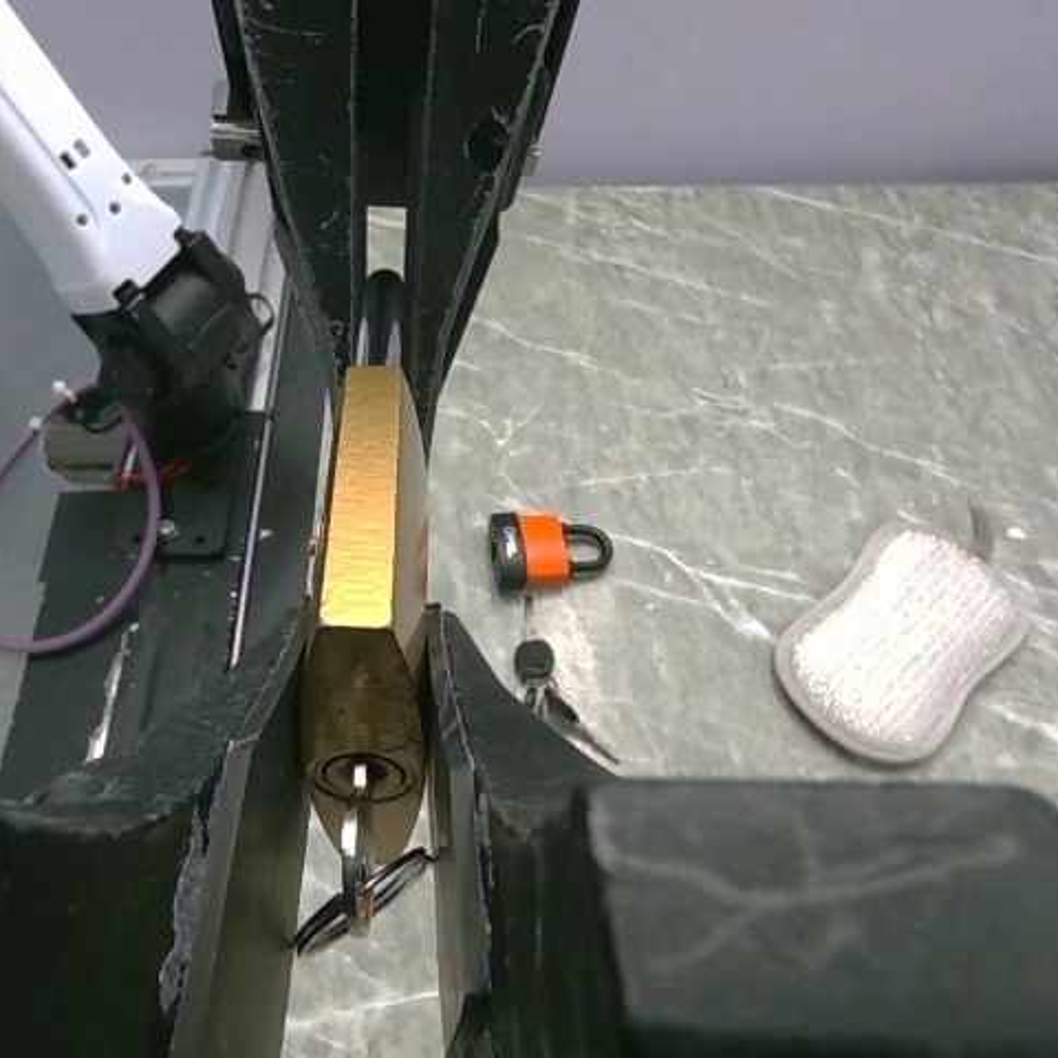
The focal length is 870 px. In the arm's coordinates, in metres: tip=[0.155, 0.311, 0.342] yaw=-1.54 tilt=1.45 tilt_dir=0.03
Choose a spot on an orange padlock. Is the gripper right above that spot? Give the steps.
Orange padlock: pixel (530, 545)
Where the gripper would land: (370, 631)
Offset right in the picture ~ 0.067 m
Offset up in the picture ~ 0.201 m
Picture right, in the arm's axes = (cos(yaw), sin(yaw)) = (cos(-1.54), sin(-1.54)) = (0.031, -1.000)
Picture up, in the arm's axes = (-sin(yaw), cos(yaw)) = (1.000, 0.031)
Move = offset right * picture right + offset up * picture up = 0.067 * (0.031, -1.000) + 0.201 * (1.000, 0.031) = (0.203, -0.061) m
Target = tip + move = (0.155, 0.311) + (0.203, -0.061) = (0.358, 0.250) m
Length of the move = sqrt(0.203**2 + (-0.061)**2) = 0.212 m
Lined up (within 0.02 m)? 0.212 >= 0.02, so no
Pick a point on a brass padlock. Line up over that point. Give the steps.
Brass padlock: pixel (364, 717)
Where the gripper would land: (370, 631)
Offset right in the picture ~ 0.001 m
Offset up in the picture ~ -0.025 m
Picture right, in the arm's axes = (cos(yaw), sin(yaw)) = (cos(-1.54), sin(-1.54)) = (0.031, -1.000)
Picture up, in the arm's axes = (-sin(yaw), cos(yaw)) = (1.000, 0.031)
Move = offset right * picture right + offset up * picture up = 0.001 * (0.031, -1.000) + (-0.025) * (1.000, 0.031) = (-0.025, -0.002) m
Target = tip + move = (0.155, 0.311) + (-0.025, -0.002) = (0.130, 0.309) m
Length of the move = sqrt((-0.025)**2 + (-0.002)**2) = 0.025 m
Lined up to begin with (within 0.02 m)? 0.025 >= 0.02, so no
